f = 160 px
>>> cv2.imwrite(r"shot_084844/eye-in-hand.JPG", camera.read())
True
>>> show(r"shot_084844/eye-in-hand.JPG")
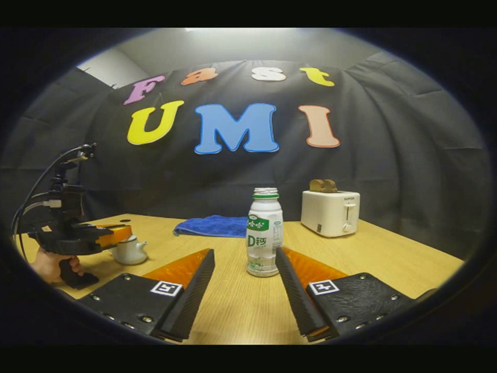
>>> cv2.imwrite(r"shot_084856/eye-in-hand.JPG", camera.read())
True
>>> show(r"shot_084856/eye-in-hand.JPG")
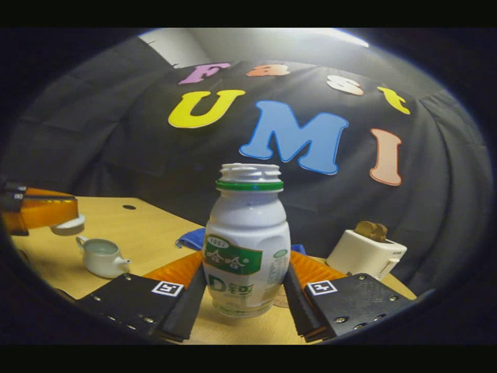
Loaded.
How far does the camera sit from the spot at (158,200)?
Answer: The camera is 62.0 centimeters from the spot at (158,200).
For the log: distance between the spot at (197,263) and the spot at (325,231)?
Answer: 51.9 centimeters or so.
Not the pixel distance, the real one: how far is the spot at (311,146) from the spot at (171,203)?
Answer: I get 61.8 centimeters.
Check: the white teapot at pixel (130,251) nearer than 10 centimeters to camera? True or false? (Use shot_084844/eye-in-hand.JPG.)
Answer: False
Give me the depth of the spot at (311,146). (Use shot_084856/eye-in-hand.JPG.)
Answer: Estimated at 51.0 centimeters.
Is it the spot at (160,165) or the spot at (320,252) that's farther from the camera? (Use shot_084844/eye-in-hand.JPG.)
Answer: The spot at (160,165) is further away.
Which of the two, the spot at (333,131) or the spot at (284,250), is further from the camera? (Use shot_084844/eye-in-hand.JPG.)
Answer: The spot at (333,131) lies farther out.
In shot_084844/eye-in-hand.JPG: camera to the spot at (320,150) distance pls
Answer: Around 64.3 centimeters.
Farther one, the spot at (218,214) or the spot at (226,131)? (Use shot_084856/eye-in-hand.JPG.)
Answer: That would be the spot at (226,131).
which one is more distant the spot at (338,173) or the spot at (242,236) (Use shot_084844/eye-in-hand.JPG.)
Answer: The spot at (338,173), I'd say.
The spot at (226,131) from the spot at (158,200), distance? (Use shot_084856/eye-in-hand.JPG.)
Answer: Somewhere around 45.2 centimeters.
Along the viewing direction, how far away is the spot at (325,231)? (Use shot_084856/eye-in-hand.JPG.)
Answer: 49.3 centimeters.
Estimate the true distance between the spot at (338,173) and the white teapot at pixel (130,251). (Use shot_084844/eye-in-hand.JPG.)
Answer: About 83.0 centimeters apart.
